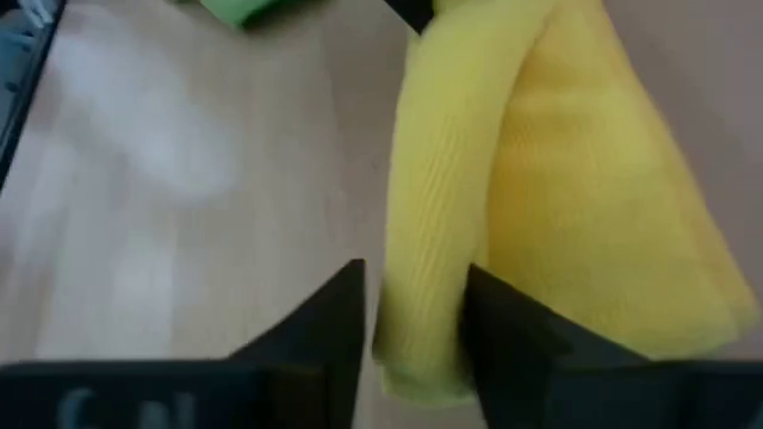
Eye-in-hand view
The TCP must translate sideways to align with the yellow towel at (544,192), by 3.5 cm to the right.
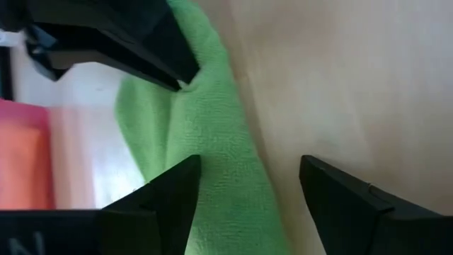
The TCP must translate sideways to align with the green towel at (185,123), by 3.3 cm to the left.
